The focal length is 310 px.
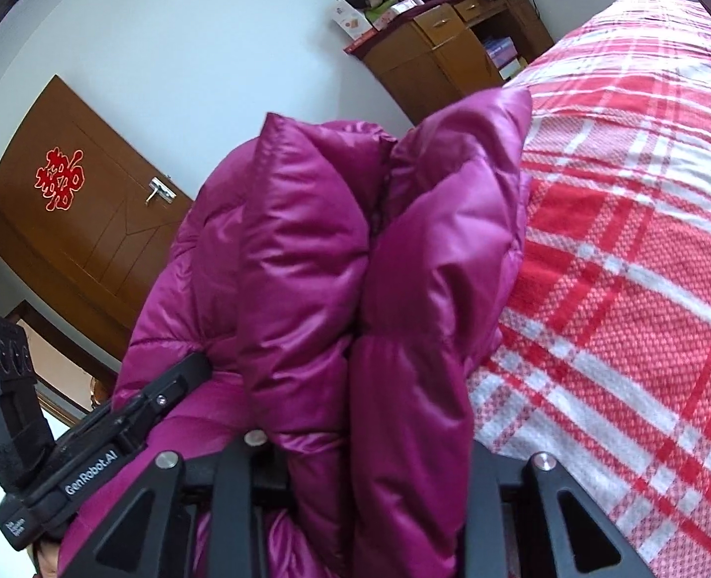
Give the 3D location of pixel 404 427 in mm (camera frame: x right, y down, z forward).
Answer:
(11, 32, 66)

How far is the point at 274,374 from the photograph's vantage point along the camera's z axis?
0.082m

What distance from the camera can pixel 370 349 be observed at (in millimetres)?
78

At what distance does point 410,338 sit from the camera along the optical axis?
7.1cm

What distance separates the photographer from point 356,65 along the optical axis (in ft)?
5.068

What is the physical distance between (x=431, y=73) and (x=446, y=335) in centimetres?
157.9

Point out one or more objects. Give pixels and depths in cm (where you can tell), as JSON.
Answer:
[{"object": "jacket", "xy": [346, 264], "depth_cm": 9.5}, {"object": "plaid bed", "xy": [629, 274]}]

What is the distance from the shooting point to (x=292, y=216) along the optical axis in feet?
0.291

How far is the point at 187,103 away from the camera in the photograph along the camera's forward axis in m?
1.301

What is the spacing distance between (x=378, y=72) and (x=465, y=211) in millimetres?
1865

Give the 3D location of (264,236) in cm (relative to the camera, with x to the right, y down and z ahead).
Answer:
(-2.7, -1.5, 8.7)

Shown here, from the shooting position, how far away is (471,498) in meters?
0.062

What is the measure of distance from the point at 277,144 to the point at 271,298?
50 mm

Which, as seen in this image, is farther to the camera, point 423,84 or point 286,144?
point 423,84

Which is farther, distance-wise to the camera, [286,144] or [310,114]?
[310,114]

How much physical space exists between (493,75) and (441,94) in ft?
1.350

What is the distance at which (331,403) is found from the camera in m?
0.085
